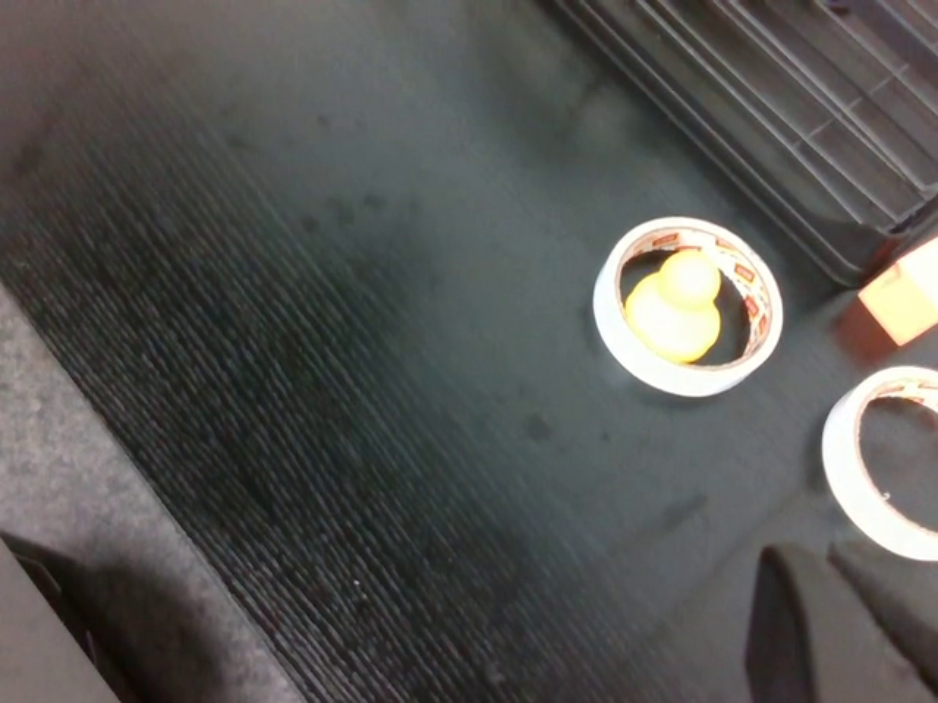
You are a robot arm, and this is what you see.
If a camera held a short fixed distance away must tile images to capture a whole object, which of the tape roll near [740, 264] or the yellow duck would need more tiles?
the tape roll

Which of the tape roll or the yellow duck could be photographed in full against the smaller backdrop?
the yellow duck

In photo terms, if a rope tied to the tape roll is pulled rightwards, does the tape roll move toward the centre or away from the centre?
away from the centre

